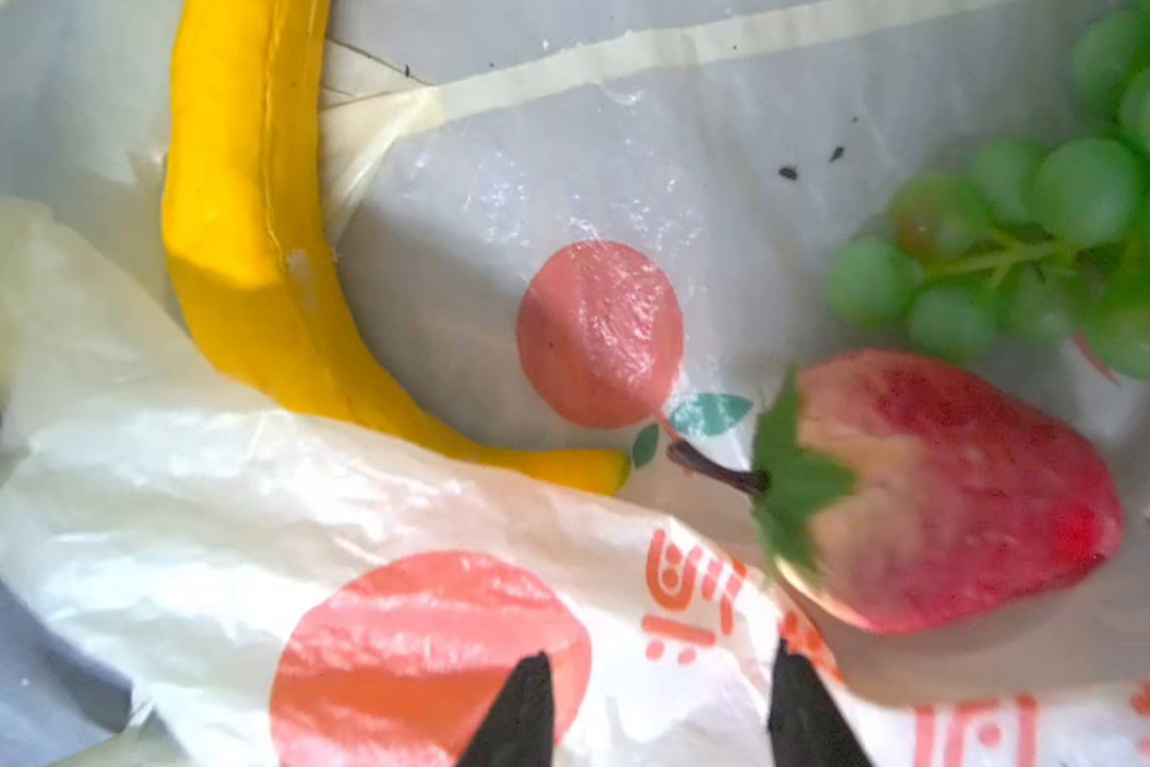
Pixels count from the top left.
The yellow banana doesn't move. Which way, right or left, does the small red strawberry seen at (x=933, y=500) need to travel in the image to reach it? Left
Is the small red strawberry seen at (x=933, y=500) more than 4.1 centimeters wide from edge to edge? Write 1 for yes and 0 for no. 1
With respect to the picture, does the small red strawberry seen at (x=933, y=500) head down or up to reach the yellow banana? Up
